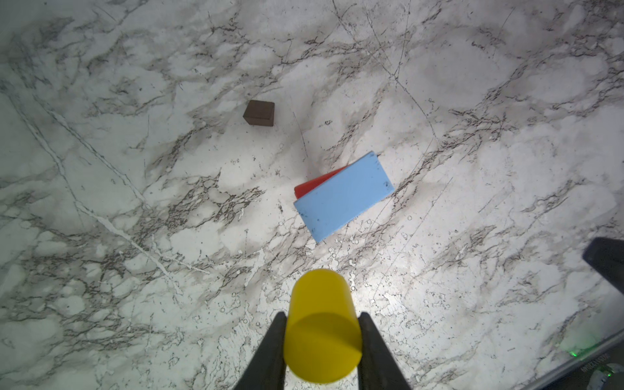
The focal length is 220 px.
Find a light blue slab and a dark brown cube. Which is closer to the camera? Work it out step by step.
Light blue slab: pixel (343, 195), depth ≈ 13.9 cm
Dark brown cube: pixel (259, 112), depth ≈ 24.4 cm
Depths: 13.9 < 24.4
Answer: light blue slab
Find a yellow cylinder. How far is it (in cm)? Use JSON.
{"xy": [320, 332], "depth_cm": 7.8}
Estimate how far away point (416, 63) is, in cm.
27.5
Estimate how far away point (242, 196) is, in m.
0.27
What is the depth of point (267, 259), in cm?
27.1
